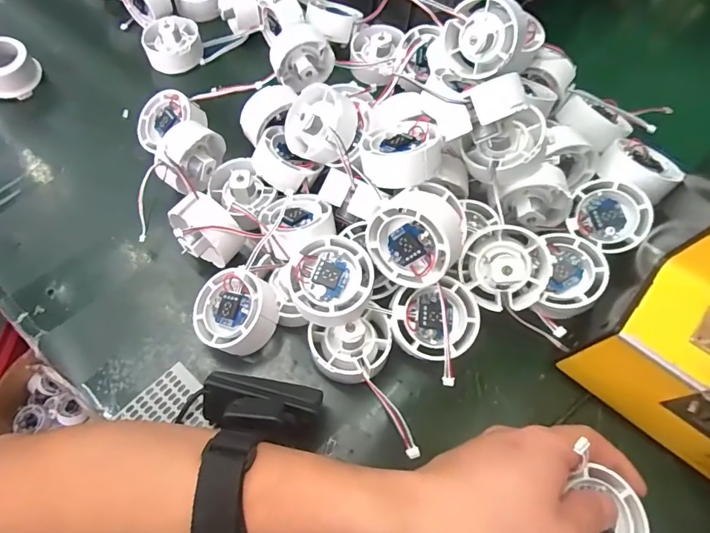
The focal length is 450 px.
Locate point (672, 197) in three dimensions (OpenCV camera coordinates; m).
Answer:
(0.235, -0.052, 0.365)

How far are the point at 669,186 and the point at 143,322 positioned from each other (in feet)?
1.316

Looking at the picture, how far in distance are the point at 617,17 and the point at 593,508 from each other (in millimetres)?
1410

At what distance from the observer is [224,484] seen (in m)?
0.208

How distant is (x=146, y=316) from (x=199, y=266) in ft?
0.179

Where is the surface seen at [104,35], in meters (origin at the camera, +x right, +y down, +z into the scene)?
(-0.268, -0.246, 0.448)

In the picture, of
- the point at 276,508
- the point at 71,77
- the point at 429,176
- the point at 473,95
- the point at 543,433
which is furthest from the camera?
the point at 71,77

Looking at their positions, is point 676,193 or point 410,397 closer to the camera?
point 410,397

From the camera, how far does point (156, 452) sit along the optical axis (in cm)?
22.0

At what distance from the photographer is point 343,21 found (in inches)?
16.62

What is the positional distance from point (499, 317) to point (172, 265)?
0.242 metres

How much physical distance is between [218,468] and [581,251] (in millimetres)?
267

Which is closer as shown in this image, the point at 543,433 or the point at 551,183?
the point at 543,433

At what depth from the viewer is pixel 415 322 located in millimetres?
299

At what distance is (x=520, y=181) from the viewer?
0.331 meters

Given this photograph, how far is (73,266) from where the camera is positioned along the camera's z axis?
1.088 ft

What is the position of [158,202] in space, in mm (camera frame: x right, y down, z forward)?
(-148, -48, 322)

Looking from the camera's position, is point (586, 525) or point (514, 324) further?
point (514, 324)

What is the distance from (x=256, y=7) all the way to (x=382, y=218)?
28.3 centimetres

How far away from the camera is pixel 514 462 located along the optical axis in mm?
224

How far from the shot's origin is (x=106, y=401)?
0.286m

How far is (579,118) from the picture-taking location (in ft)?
1.254

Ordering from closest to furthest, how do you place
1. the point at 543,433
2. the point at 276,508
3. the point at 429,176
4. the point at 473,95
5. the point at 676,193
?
the point at 276,508 → the point at 543,433 → the point at 473,95 → the point at 429,176 → the point at 676,193
